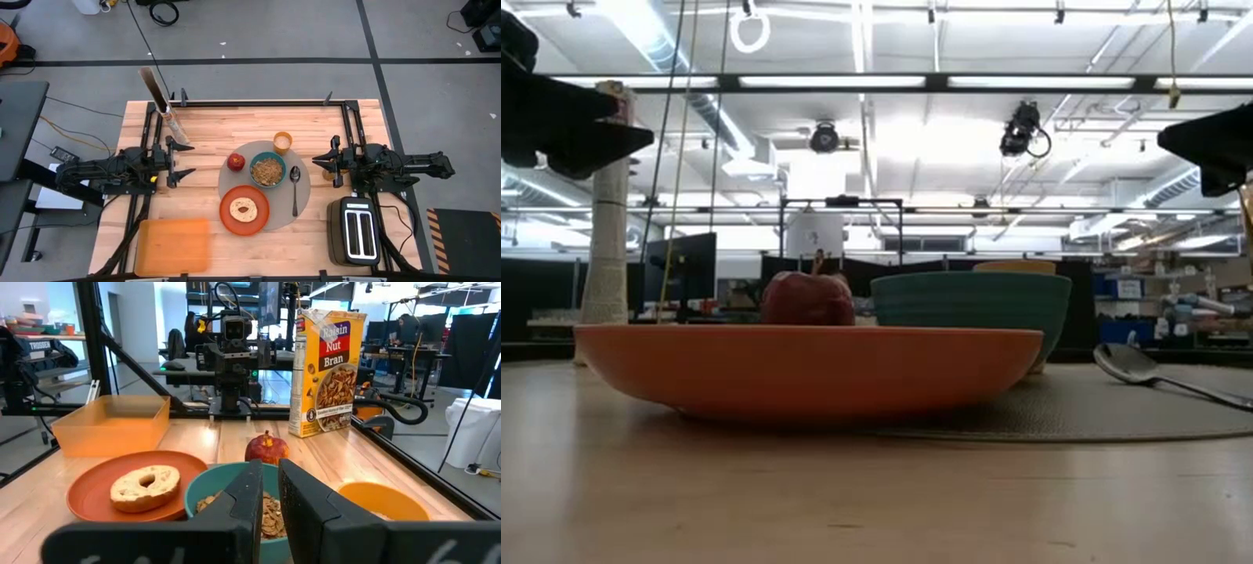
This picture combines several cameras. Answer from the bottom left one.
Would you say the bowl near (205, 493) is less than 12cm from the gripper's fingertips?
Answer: nope
